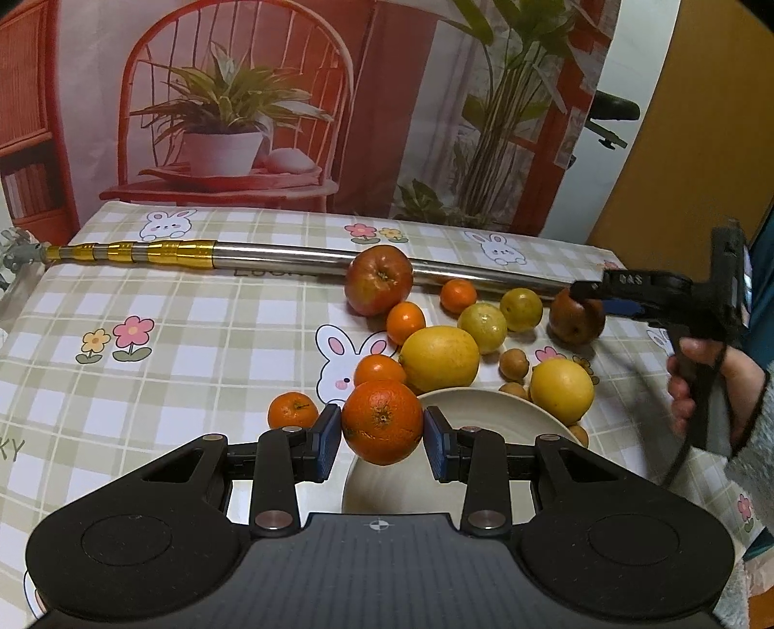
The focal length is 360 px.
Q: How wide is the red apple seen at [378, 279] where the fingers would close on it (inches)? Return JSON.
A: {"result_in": 2.6}
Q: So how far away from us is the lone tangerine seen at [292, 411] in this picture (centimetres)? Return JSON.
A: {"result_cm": 22.4}
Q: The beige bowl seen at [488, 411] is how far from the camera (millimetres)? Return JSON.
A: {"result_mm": 269}
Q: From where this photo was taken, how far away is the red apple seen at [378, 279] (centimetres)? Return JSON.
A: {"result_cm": 30.5}
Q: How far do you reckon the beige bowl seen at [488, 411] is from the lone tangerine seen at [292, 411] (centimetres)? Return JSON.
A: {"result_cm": 14.9}
